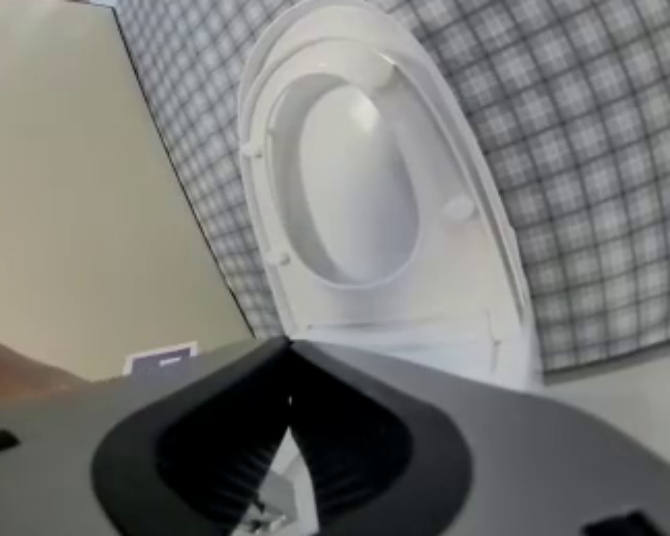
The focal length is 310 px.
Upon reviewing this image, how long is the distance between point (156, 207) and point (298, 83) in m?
0.870

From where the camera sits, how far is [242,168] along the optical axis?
50.2cm

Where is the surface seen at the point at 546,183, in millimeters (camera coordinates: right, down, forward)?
(397, -135, 524)

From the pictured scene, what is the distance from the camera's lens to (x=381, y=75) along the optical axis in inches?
12.91

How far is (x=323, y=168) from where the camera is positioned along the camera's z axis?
486 millimetres

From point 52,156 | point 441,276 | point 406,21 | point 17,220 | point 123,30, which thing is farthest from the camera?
point 123,30

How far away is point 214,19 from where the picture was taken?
64.3 centimetres

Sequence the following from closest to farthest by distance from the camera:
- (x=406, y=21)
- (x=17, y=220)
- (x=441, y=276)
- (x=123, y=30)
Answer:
(x=441, y=276)
(x=406, y=21)
(x=17, y=220)
(x=123, y=30)

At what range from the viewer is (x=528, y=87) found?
1.489 ft

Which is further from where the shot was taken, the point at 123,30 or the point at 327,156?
the point at 123,30

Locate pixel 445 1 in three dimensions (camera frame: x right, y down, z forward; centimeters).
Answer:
(22.2, -45.8, 42.5)

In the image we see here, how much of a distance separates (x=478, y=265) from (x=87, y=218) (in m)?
1.048

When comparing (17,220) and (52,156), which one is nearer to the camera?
(17,220)

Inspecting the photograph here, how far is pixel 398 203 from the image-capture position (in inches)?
17.73

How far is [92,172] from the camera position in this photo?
809 mm

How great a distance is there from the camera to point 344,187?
0.482 metres

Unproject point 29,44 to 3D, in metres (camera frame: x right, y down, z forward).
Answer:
(-1.031, -0.702, 0.567)

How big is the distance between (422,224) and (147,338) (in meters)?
0.968

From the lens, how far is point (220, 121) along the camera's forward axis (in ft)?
2.713

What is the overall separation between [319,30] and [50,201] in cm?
91.8

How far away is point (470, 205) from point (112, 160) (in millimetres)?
1106

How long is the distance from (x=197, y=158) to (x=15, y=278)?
69.4 centimetres
